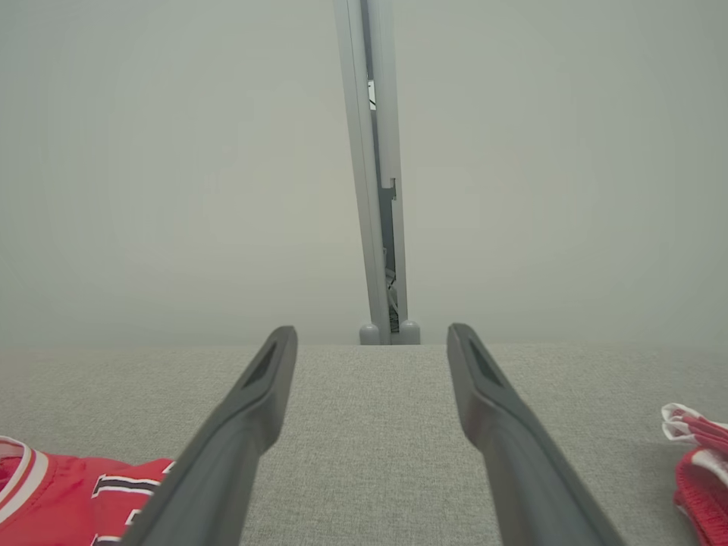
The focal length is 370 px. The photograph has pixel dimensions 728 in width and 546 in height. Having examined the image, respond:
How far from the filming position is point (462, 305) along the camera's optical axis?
2.204 feet

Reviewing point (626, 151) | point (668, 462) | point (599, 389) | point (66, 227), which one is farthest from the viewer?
point (66, 227)

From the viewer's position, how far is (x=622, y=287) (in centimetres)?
61.3

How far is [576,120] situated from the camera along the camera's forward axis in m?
0.55

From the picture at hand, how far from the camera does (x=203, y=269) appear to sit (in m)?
0.70

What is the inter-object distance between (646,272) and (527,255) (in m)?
0.19

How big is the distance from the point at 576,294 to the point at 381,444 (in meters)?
0.52

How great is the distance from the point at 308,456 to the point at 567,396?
217 mm

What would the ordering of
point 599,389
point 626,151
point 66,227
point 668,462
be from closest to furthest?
point 668,462 → point 599,389 → point 626,151 → point 66,227

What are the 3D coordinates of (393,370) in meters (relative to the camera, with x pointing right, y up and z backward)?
(0.029, -0.096, -0.360)

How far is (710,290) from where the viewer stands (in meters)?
0.59

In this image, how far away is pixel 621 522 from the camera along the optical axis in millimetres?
195

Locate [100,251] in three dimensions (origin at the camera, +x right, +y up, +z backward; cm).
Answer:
(-50.3, 4.1, -71.2)

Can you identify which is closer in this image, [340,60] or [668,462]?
[668,462]

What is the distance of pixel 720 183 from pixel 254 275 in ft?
2.49

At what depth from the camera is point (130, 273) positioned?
721 mm

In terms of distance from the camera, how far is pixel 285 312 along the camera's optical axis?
2.337 ft

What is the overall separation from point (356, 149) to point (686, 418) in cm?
53.0

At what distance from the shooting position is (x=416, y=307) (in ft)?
2.26

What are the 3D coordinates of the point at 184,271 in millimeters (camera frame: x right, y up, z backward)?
(-339, 2, -707)

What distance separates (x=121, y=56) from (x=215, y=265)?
355mm

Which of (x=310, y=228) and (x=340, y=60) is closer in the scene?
(x=340, y=60)
